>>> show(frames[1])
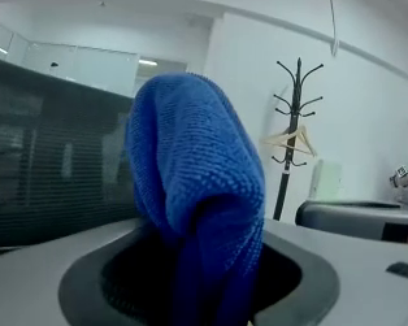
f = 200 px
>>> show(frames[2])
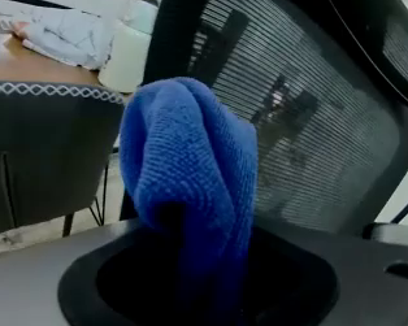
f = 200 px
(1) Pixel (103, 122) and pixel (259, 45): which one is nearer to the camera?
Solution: pixel (259, 45)
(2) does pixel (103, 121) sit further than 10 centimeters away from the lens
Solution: yes
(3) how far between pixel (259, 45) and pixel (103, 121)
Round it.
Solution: 18 centimeters
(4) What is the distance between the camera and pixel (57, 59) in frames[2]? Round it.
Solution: 31 centimeters
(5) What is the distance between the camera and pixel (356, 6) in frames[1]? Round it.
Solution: 130 centimeters
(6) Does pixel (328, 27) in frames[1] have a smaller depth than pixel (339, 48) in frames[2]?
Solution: no
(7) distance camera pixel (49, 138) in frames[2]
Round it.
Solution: 16 centimeters
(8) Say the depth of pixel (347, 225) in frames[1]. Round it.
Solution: 11 centimeters
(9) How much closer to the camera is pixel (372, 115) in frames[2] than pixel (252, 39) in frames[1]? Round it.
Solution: 105 centimeters
